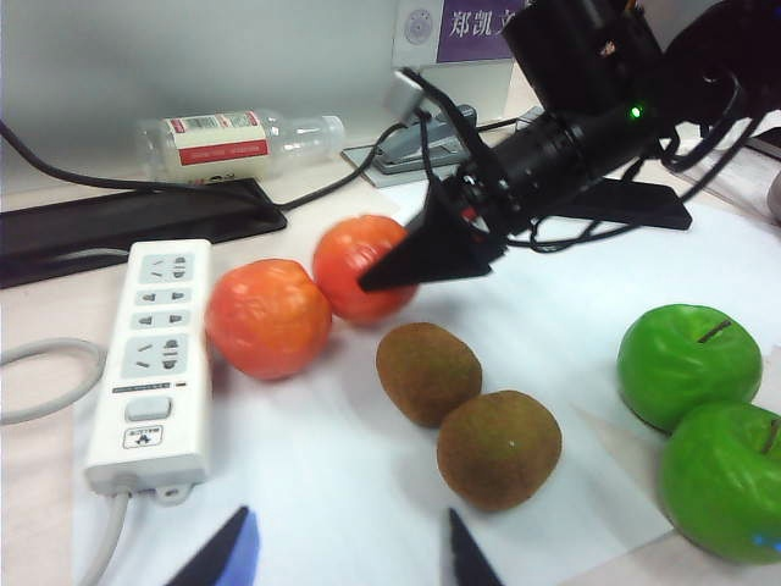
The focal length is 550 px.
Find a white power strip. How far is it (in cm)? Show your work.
Pixel: (150, 432)
Opposite edges: (106, 359), (208, 375)
Size in the image = √((208 − 106)² + (375 − 359)²) = 103 px
True size ≈ 5.8 cm
Distance = focal length × true size / size in the image = 550 × 5.8 / 103 = 31.0 cm
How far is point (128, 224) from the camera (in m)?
0.466
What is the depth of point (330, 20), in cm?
56.4
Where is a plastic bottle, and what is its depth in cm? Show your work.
Pixel: (250, 143)
Opposite edges: (139, 155), (343, 135)
Size in the image = √((343 − 139)² + (155 − 135)²) = 205 px
True size ≈ 20.1 cm
Distance = focal length × true size / size in the image = 550 × 20.1 / 205 = 53.9 cm
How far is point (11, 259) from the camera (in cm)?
41.8
